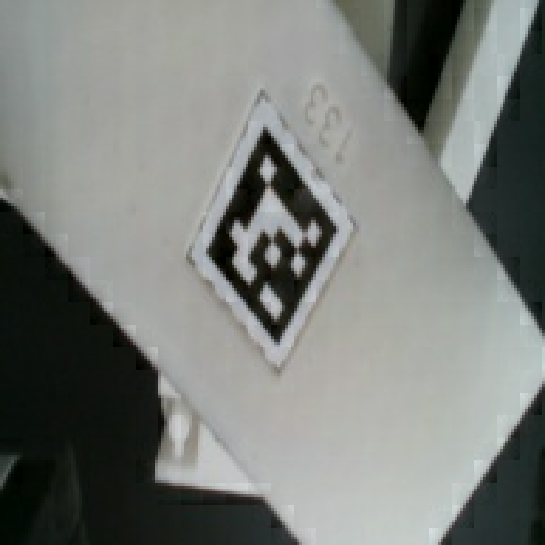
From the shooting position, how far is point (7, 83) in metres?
0.083

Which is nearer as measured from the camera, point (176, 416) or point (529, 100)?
point (176, 416)

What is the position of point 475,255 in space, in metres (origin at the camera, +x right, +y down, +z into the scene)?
(0.042, -0.002, 0.093)

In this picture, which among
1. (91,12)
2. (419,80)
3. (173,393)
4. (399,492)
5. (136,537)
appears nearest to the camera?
(91,12)

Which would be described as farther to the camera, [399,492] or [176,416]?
[176,416]

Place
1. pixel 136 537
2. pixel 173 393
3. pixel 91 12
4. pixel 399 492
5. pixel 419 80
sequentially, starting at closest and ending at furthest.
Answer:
pixel 91 12, pixel 399 492, pixel 173 393, pixel 419 80, pixel 136 537

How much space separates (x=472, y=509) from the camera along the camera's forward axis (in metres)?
0.317

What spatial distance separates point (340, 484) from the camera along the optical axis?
10.4 cm

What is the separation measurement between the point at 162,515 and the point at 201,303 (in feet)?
0.784

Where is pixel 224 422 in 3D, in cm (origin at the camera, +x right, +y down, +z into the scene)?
(-1.1, 1.9, 10.0)

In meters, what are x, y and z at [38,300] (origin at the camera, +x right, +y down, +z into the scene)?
(-0.141, 0.009, 0.270)

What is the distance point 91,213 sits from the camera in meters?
0.089

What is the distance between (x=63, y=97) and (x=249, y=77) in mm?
35

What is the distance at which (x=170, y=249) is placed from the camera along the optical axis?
91 mm

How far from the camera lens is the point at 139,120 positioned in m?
0.086

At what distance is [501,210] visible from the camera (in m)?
0.269

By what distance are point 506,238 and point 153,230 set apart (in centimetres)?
24.8

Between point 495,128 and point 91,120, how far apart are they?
9.43 inches

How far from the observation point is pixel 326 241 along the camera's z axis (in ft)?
0.300

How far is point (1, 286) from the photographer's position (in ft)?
0.876

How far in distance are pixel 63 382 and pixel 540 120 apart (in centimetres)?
30.1

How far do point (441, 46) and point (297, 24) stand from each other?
19.3 centimetres

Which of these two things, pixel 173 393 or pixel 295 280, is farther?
pixel 173 393
